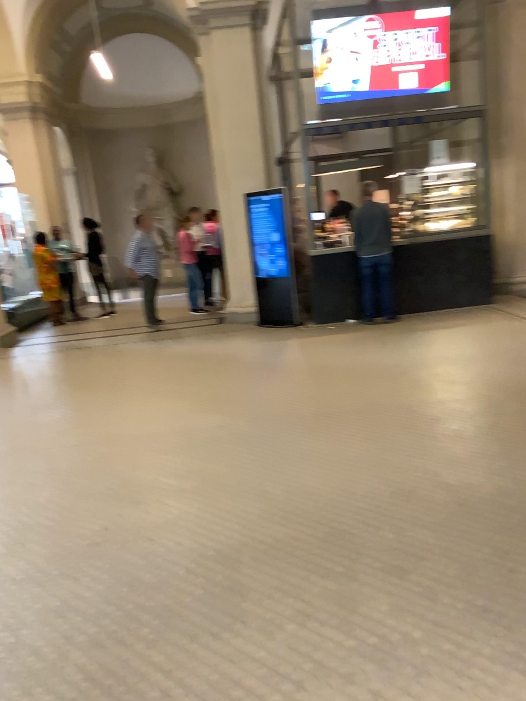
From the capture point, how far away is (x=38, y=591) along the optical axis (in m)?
2.50

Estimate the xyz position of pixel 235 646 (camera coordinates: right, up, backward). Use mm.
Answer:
(-101, -1053, -2059)

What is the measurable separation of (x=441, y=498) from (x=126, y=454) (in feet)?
6.80

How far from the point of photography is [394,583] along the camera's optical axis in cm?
230

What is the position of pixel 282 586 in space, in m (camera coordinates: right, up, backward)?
(0.07, -0.96, -2.36)

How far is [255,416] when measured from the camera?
4.38 meters

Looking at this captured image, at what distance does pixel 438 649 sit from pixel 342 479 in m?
1.32

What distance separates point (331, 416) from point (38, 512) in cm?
205

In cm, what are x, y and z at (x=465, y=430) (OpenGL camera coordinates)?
(129, -52, -374)

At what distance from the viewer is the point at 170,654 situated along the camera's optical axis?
80.7 inches

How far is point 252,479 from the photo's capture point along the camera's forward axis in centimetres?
334

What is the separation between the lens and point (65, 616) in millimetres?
2312

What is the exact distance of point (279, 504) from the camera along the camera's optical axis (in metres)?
3.03

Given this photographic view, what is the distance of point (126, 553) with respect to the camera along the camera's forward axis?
107 inches

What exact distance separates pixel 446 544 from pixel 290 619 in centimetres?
79

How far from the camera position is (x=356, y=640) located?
203 cm

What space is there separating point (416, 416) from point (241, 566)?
1987 mm
